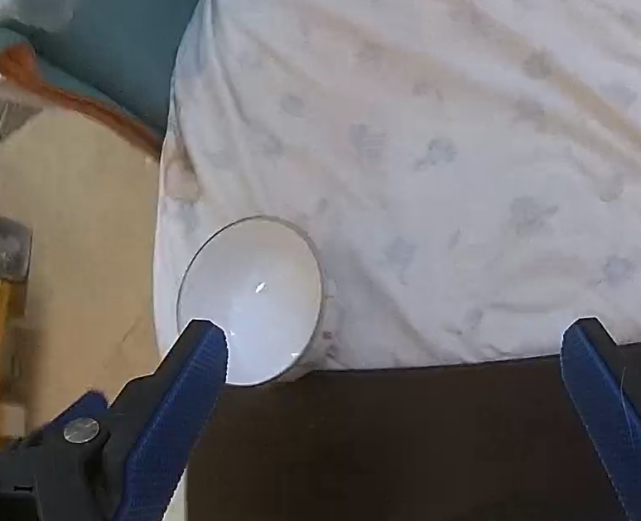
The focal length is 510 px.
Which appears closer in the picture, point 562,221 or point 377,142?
point 562,221

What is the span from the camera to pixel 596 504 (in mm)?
236

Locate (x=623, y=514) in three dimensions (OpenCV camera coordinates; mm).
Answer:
(162, 152, 226)

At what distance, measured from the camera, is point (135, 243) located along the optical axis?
1211mm

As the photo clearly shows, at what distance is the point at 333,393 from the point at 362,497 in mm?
73

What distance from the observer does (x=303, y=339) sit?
338mm

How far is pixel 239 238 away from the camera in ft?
1.147

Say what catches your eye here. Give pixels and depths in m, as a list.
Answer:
- white bear-print sheet (580, 55): 0.305 m

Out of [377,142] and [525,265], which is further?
[377,142]

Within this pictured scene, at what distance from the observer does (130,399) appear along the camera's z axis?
8.9 cm

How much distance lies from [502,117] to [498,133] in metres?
0.013

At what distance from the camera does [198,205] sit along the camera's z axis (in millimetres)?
432

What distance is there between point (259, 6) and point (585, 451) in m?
0.471

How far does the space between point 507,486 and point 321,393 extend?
0.445 ft

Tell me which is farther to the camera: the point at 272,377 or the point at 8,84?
the point at 8,84

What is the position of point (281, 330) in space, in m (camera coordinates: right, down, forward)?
(-0.028, 0.049, 0.352)

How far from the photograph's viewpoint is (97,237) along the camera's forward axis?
4.284 feet

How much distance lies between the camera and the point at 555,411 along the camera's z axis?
26.4 cm
